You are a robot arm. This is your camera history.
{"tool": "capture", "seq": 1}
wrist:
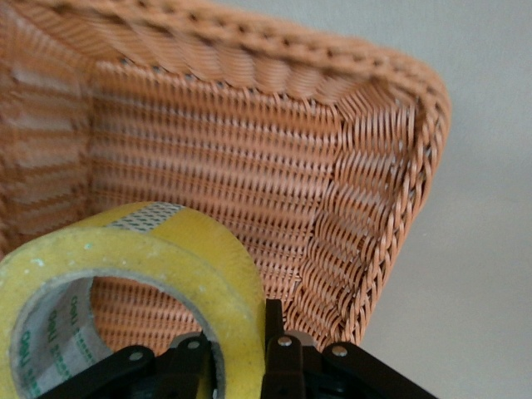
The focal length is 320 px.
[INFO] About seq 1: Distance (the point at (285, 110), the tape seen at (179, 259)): 13.7 centimeters.
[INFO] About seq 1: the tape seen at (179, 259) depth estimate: 10.8 centimeters.
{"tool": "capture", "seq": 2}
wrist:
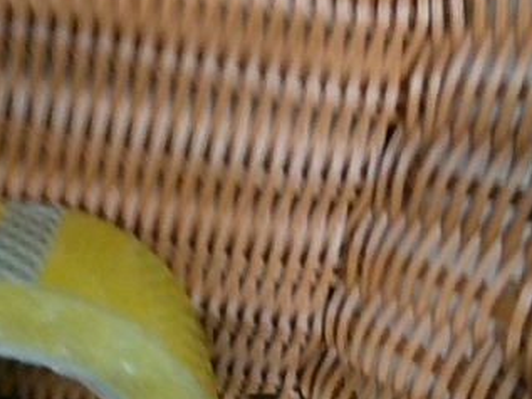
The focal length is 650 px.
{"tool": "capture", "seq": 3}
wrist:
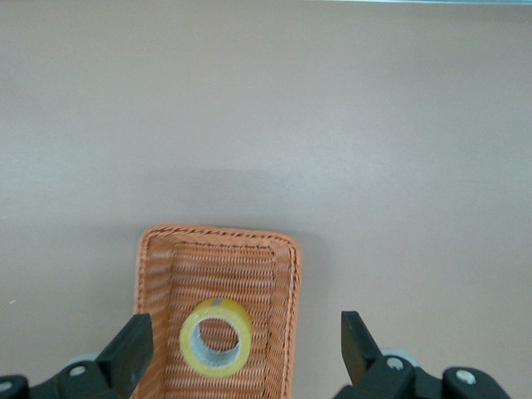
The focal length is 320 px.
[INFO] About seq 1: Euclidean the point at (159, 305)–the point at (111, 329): 4.7 centimeters.
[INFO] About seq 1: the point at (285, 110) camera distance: 21.2 centimeters.
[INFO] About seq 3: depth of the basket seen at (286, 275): 49.2 centimeters.
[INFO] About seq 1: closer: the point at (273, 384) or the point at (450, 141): The point at (273, 384).
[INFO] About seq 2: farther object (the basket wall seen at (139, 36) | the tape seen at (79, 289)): The basket wall.
